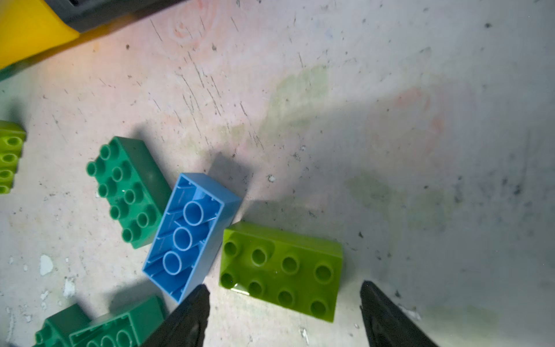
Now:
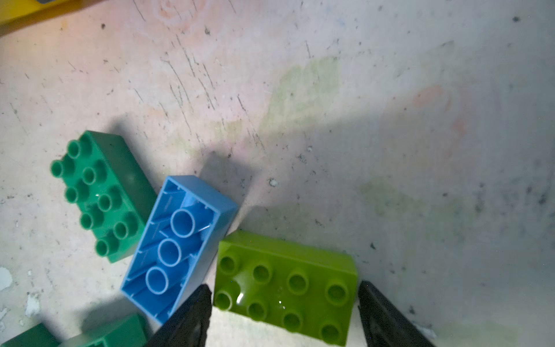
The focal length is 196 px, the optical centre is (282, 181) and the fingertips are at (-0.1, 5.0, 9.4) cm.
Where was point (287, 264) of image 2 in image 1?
[281, 248]
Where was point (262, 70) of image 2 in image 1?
[261, 80]
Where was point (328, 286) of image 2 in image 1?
[316, 266]
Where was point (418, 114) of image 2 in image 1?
[399, 114]
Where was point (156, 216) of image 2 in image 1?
[171, 207]
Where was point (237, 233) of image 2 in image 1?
[240, 223]
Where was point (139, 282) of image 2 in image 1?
[158, 265]
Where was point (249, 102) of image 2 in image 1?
[250, 108]
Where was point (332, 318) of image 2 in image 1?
[320, 295]
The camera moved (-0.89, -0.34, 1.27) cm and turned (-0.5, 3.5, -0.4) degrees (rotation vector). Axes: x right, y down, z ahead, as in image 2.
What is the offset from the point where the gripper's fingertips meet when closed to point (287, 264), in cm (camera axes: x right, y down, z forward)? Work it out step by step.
Match in image 1: (281, 248)
Lens distortion: small
With the camera's turn undone = (281, 248) rotated by (0.5, -3.5, 0.4) degrees = (269, 246)
Parallax in x = 269 − 287 = -18 px
Pixels from centre = 269 − 282 = -13 px
Depth = (focal length × move right − pixels from centre × move ahead) ÷ parallax = (196 × (-0.89) − (-13) × 1.27) ÷ (-18) = (-174.44 − (-16.51)) ÷ (-18) = -157.93 ÷ (-18) = 8.8 cm
Right of the camera ≈ 0.2 cm
Down from the camera ≈ 3.5 cm
Offset = (right, down, depth) − fingertips = (0.2, 3.5, 8.8) − (-0.1, 5.0, 9.4) = (0.3, -1.5, -0.6) cm
Would the fingertips close on that exact spot? maybe
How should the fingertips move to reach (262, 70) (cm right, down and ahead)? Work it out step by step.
Match in image 1: (261, 80)
Lens distortion: small, but non-square pixels can throw off triangulation
Depth ≈ 10.5 cm
Right of the camera ≈ -1.1 cm
Down from the camera ≈ -5.6 cm
Offset = (right, down, depth) − fingertips = (-1.1, -5.6, 10.5) − (-0.1, 5.0, 9.4) = (-1.0, -10.6, 1.1) cm
Would the fingertips close on that exact spot? no
